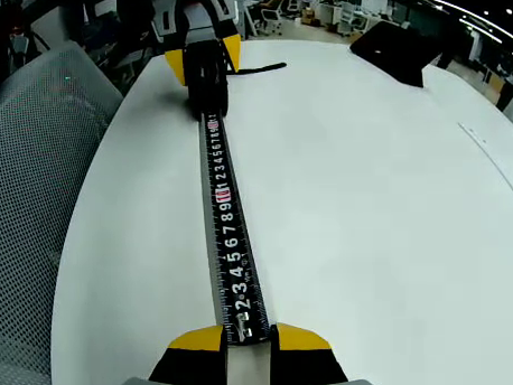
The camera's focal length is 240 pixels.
<question>What's the camera depth reading for the tape measure?
[1] 0.063 m [2] 0.137 m</question>
<answer>[2] 0.137 m</answer>
<question>Tell me how wide the tape measure is.
[1] 0.026 m [2] 0.016 m</question>
<answer>[1] 0.026 m</answer>
